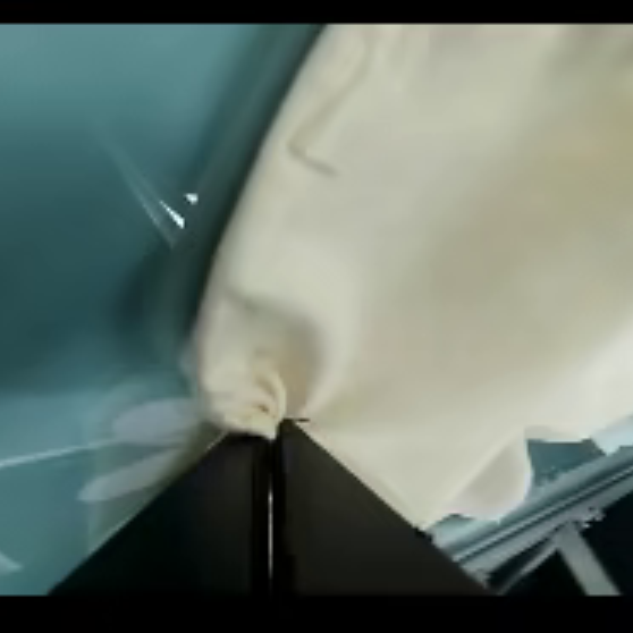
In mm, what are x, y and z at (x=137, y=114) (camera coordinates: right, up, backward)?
(-25, 29, -114)

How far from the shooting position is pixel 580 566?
0.602m

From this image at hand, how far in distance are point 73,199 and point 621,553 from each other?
23.05 inches

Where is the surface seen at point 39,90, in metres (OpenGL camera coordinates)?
(-0.035, 0.029, -0.103)

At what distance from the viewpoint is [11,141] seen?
0.106m

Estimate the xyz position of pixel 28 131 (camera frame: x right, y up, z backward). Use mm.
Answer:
(-38, 24, -106)

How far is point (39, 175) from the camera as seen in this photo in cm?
11.2

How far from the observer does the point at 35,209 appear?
0.115 meters

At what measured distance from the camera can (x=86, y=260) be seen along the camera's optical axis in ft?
0.417

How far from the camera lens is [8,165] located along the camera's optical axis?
0.353 ft

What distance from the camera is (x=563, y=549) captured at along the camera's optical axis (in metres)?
0.607

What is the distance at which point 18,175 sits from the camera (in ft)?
0.360

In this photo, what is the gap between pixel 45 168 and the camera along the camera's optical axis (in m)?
0.112
